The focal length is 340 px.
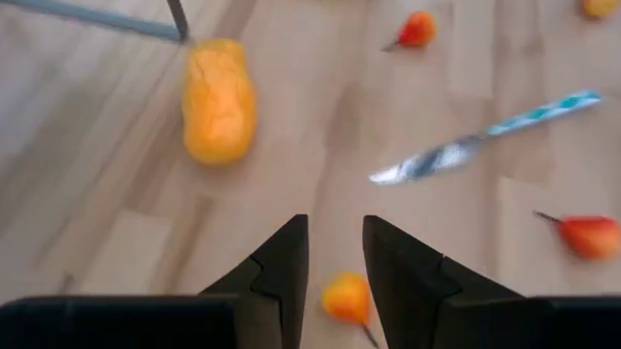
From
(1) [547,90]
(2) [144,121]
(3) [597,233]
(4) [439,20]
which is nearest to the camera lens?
(3) [597,233]

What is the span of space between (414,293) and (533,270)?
223mm

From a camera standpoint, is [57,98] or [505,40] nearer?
[57,98]

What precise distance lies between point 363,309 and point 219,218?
118 mm

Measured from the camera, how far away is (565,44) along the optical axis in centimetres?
34.3

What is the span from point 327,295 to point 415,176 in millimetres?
121

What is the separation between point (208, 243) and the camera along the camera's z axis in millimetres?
236

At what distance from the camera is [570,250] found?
246mm

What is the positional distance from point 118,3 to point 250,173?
0.246 m

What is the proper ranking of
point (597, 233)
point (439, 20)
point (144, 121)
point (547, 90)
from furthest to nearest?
point (439, 20) > point (547, 90) > point (144, 121) > point (597, 233)

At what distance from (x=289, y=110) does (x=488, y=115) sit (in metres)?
0.177

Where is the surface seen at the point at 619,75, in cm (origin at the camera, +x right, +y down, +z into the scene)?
(30.1, -9.6, 32.7)

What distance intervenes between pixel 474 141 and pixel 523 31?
16.3 cm

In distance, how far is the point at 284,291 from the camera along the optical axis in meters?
0.061

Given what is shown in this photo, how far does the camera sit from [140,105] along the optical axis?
0.285 m

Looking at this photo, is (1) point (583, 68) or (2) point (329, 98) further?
(1) point (583, 68)

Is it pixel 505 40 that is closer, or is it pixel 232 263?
pixel 232 263

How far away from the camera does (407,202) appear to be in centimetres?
25.7

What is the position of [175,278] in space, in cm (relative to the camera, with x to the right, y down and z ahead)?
(-9.1, 7.0, 22.4)

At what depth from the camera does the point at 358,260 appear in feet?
0.772

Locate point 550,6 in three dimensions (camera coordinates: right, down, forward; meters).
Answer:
(0.265, -0.185, 0.369)

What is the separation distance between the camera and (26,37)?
31.4 cm

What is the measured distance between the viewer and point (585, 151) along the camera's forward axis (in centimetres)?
28.5
